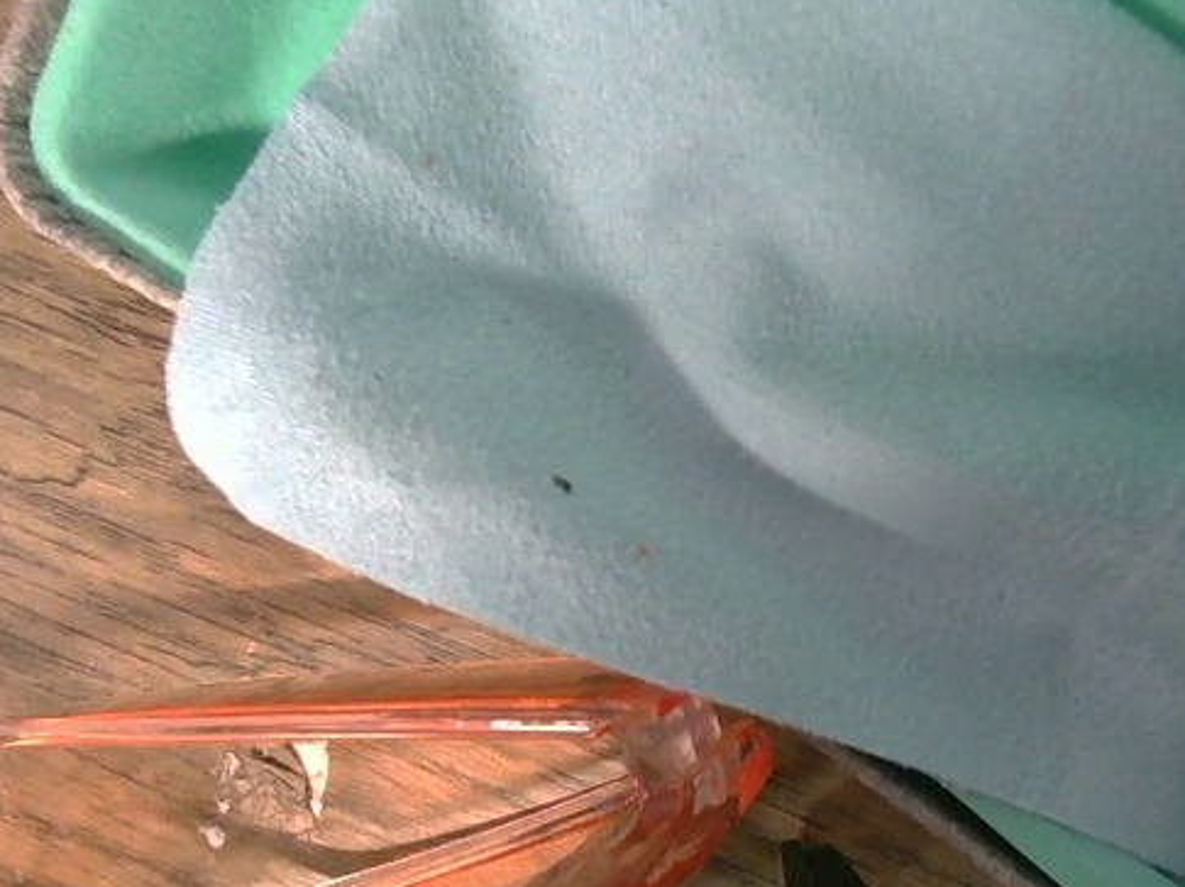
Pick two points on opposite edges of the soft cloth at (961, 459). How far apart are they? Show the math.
Actual size ≈ 5.7 cm
Opposite edges: (823, 732), (1170, 48)
Size in pixels = √((1170 - 823)² + (732 - 48)²) = 767 px
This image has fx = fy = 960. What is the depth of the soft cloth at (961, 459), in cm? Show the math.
Depth = focal length · actual size / size in pixels = 960 · 5.7 / 767 = 7.1 cm
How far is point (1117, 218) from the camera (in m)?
0.071
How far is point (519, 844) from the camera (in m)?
0.103
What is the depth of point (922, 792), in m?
0.081
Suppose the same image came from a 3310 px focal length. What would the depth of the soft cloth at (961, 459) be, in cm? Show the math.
Depth = focal length · actual size / size in pixels = 3310 · 5.7 / 767 = 24.6 cm
